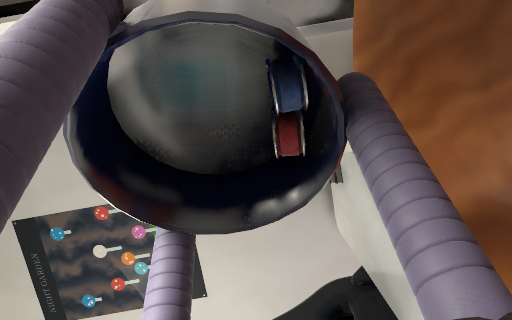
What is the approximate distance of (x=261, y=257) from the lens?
1.287m

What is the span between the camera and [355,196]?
92.8 cm

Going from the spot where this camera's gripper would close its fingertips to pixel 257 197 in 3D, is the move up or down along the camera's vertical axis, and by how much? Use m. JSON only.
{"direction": "down", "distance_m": 0.039}

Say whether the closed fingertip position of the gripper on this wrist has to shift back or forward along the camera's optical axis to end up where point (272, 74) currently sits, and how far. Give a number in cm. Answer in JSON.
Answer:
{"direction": "back", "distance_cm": 2.3}

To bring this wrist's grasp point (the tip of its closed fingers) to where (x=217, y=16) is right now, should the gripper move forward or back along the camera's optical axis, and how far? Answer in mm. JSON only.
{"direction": "back", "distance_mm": 51}

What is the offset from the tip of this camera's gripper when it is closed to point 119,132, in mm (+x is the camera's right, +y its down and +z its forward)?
(-40, 11, 5)

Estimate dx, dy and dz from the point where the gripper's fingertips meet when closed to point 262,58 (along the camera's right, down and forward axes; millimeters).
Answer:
(19, -17, -2)

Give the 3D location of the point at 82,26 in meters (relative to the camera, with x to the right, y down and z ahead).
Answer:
(-0.038, -0.029, 0.077)

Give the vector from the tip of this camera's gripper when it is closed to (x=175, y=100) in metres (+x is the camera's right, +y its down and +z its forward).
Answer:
(-0.017, -0.003, 0.007)

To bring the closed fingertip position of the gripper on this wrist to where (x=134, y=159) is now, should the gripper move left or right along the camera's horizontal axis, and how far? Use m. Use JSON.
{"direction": "left", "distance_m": 0.035}

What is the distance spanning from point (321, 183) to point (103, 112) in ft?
0.281

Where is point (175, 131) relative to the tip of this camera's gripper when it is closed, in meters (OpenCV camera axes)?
(-0.020, 0.009, 0.018)

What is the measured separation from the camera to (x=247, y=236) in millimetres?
1268

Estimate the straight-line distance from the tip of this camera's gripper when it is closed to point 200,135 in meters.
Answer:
0.025

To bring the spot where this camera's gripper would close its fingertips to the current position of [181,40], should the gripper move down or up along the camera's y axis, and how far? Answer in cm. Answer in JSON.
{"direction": "up", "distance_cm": 2.2}

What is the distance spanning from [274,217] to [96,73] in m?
0.084

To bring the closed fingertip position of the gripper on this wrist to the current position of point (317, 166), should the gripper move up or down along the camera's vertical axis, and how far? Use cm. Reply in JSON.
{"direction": "down", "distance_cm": 2.5}

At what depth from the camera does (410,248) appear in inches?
3.03

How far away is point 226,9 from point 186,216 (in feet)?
0.286

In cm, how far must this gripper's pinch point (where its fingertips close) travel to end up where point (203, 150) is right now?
3.2
